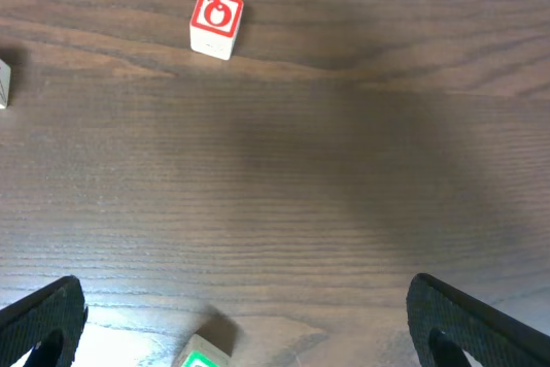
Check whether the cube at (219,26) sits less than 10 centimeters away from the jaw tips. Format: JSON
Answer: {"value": false}
